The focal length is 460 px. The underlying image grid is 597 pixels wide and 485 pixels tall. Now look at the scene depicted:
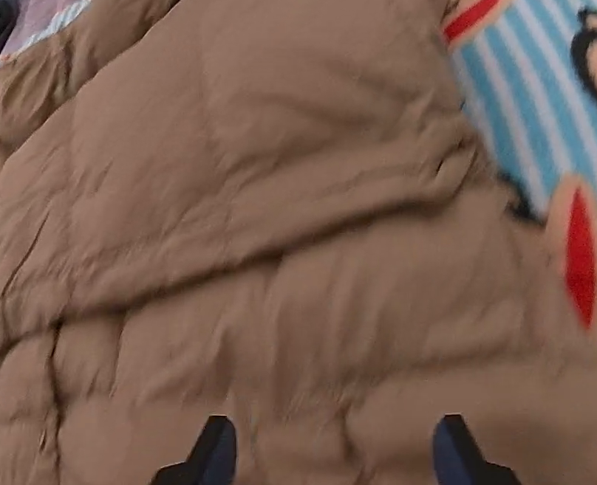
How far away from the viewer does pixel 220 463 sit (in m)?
0.097

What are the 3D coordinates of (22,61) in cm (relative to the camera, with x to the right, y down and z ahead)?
(-23.7, -16.4, 31.7)

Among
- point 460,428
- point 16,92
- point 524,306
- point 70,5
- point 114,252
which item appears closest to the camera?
point 460,428

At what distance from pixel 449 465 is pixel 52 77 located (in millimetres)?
350

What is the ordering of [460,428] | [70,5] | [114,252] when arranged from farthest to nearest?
[70,5] > [114,252] > [460,428]

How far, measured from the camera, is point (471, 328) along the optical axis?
13.6 centimetres

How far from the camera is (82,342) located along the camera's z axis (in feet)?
0.714

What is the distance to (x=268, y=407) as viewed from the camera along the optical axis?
159mm

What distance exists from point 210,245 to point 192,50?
0.341 ft

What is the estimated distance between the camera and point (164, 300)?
19.6 cm

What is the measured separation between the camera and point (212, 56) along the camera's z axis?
0.204 meters

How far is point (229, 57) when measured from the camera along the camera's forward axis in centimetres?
20.0

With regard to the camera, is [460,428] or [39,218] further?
[39,218]

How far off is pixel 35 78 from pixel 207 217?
23.6cm

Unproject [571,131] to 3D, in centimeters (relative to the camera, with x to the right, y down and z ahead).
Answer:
(11.5, -5.2, 16.7)

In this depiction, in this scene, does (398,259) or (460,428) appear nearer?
(460,428)

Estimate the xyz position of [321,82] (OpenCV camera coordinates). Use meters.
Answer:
(0.009, -0.068, 0.183)

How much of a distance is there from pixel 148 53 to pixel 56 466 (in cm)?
22.8

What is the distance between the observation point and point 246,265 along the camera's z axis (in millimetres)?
180

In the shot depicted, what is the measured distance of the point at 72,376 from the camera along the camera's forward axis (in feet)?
0.704

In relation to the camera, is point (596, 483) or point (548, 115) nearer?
point (596, 483)

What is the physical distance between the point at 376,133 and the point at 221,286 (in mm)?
86

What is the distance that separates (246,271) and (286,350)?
0.037 m
